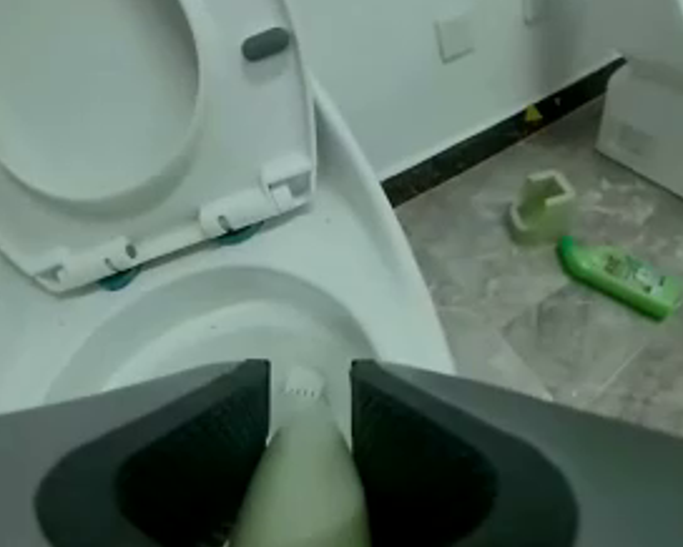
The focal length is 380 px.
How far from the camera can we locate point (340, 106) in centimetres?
67.9

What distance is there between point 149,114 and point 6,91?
14.3 cm

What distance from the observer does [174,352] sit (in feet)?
1.243

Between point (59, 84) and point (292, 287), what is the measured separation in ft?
0.912

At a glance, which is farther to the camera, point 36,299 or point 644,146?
point 644,146

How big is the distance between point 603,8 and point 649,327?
1.902 feet

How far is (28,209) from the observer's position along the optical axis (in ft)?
0.950

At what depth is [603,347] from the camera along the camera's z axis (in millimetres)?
576

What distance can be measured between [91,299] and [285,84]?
11.55 inches

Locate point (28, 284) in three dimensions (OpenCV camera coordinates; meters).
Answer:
(-0.330, 0.029, 0.337)

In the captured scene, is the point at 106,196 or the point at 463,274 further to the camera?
the point at 463,274

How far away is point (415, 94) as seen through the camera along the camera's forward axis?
720 mm

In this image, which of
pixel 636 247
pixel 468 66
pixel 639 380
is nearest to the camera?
pixel 639 380

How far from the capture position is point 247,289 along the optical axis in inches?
14.25

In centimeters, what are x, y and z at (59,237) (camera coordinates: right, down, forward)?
(-27.2, -2.3, 31.3)

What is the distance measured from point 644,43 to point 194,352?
85.8 cm

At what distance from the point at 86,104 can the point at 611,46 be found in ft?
2.878

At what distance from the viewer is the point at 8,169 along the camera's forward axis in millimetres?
257

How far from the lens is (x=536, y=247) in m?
0.722

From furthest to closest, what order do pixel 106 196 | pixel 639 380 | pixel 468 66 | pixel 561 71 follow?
1. pixel 561 71
2. pixel 468 66
3. pixel 639 380
4. pixel 106 196

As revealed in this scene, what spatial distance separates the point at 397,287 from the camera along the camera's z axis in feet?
0.898

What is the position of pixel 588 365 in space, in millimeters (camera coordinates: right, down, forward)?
(393, 161, 570)

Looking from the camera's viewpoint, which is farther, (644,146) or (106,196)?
(644,146)
